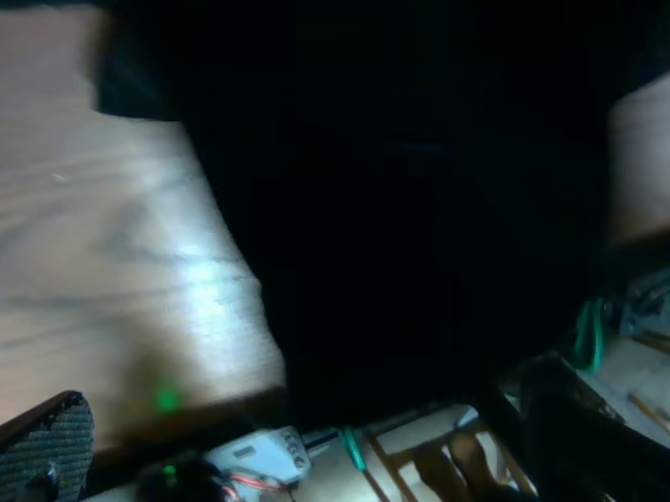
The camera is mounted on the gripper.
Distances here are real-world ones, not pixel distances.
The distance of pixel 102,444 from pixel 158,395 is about 61 millimetres.
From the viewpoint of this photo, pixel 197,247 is 275 millimetres away.
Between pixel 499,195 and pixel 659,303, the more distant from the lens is pixel 659,303.
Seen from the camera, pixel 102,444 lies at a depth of 324 millimetres.
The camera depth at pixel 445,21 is 259 millimetres.
